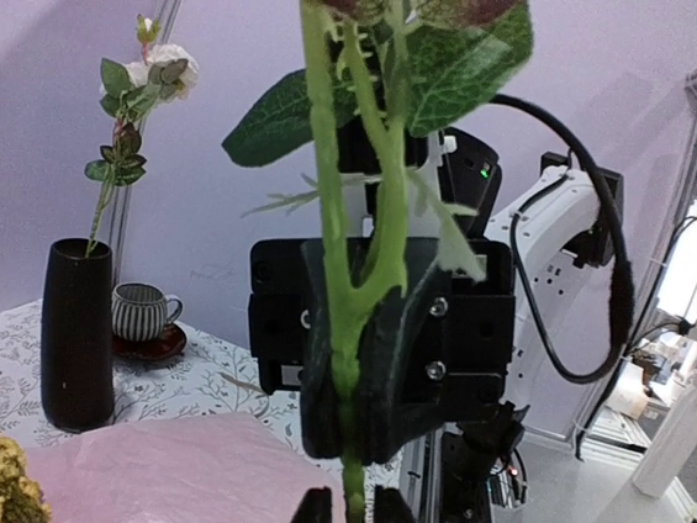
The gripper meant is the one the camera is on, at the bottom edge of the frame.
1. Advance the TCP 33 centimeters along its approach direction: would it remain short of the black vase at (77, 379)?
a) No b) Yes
a) No
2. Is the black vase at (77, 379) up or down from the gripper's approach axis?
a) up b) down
b) down
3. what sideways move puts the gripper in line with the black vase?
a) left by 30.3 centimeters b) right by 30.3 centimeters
a) left by 30.3 centimeters
